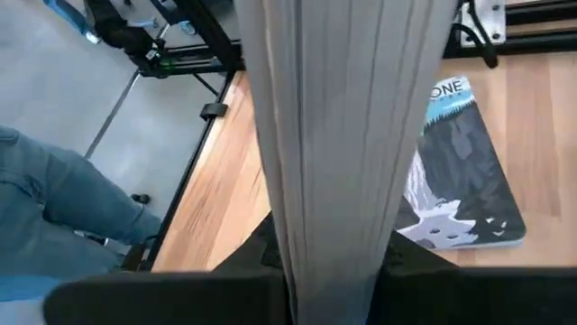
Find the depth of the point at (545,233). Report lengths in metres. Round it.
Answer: Close to 0.29 m.
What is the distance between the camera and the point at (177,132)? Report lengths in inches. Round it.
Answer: It's roughly 74 in from the lens.
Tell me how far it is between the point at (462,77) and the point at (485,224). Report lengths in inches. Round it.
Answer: That's roughly 8 in.
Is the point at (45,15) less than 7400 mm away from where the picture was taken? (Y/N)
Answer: Y
